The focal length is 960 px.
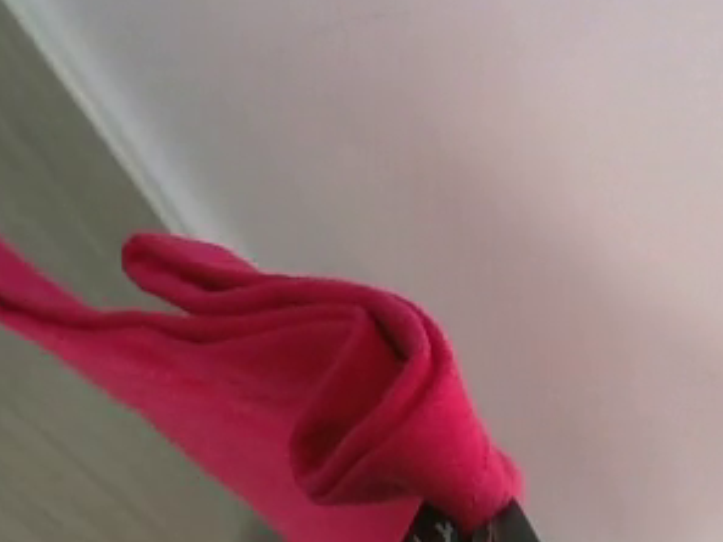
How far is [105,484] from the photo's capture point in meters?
0.56

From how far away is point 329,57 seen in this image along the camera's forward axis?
428 millimetres

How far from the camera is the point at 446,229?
1.563 ft

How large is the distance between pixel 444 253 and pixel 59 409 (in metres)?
0.22

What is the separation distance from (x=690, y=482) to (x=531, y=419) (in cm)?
10.3

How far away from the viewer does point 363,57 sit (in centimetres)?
41.8

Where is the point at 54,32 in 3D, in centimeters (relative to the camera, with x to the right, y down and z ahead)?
(-14.7, -11.4, 50.3)

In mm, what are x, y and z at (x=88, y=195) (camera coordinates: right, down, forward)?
(-141, -38, 533)

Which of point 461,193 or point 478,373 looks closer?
point 461,193

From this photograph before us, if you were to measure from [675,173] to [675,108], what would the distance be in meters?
0.03

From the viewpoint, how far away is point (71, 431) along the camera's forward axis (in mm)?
536

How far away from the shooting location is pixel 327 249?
53.9 cm

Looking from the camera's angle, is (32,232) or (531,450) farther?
(531,450)

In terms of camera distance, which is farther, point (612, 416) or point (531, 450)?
point (531, 450)

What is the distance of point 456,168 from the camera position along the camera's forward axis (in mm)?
440

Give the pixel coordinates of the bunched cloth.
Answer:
(322,404)

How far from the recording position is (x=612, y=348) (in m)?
0.48

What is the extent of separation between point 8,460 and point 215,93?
0.21 meters
